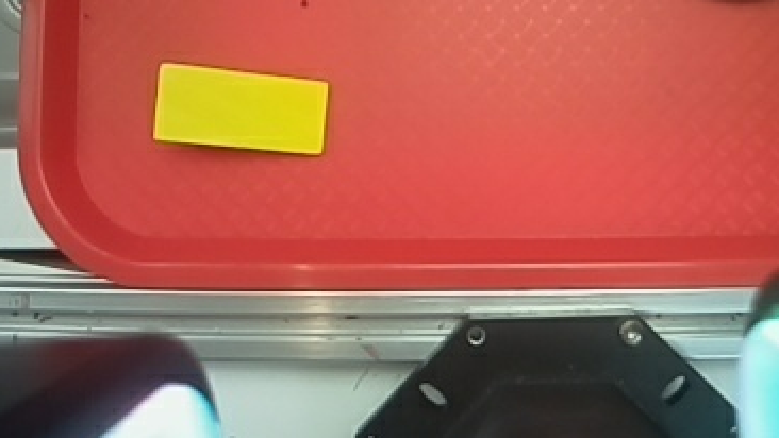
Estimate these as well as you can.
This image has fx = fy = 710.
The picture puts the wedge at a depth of 27.3 cm.
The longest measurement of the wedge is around 6.4 cm.
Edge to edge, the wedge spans 3.0 cm.
